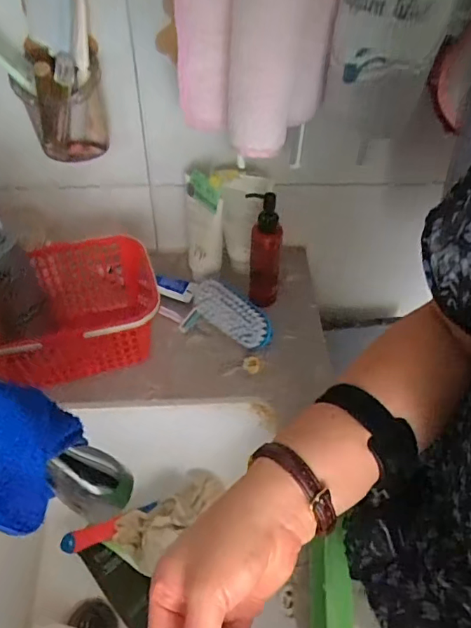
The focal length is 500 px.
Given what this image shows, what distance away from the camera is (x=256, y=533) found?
277mm

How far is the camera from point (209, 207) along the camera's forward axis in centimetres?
64.6

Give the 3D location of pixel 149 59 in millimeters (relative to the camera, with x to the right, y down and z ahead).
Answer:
(-100, -296, 577)

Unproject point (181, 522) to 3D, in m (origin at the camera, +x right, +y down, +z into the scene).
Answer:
(-0.065, 0.253, 0.603)

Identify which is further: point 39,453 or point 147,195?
point 147,195

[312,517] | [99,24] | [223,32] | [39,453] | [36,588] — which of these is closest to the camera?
[312,517]

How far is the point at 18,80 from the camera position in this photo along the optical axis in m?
0.521

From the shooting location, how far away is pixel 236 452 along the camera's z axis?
0.653 m

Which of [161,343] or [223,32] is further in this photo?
[161,343]

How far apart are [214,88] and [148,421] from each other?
398mm

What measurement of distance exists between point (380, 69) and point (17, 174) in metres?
0.471

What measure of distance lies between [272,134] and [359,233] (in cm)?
41.8

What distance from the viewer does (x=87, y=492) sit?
0.383m

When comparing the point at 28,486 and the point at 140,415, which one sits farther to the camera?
the point at 140,415

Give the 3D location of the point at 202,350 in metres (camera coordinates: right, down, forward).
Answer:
(-0.044, 0.050, 0.668)

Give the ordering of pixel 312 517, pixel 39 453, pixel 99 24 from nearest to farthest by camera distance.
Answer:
pixel 312 517, pixel 39 453, pixel 99 24

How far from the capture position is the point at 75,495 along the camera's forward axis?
0.380m

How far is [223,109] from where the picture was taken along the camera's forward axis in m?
0.496

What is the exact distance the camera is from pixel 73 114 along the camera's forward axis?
0.550 m

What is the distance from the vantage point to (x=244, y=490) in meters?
0.297

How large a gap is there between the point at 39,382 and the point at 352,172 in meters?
0.504

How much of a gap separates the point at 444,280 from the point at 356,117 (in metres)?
0.335

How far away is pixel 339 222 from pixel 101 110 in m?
0.414
